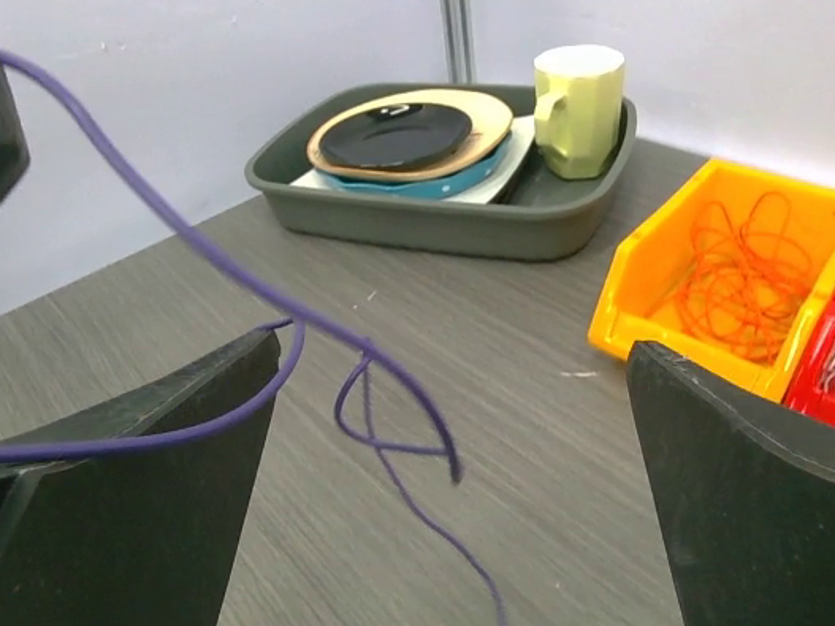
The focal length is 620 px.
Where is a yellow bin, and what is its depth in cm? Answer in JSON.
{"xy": [829, 224], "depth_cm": 42.6}
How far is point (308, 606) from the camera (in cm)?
31.2
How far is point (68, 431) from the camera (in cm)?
8.7
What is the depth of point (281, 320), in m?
0.488
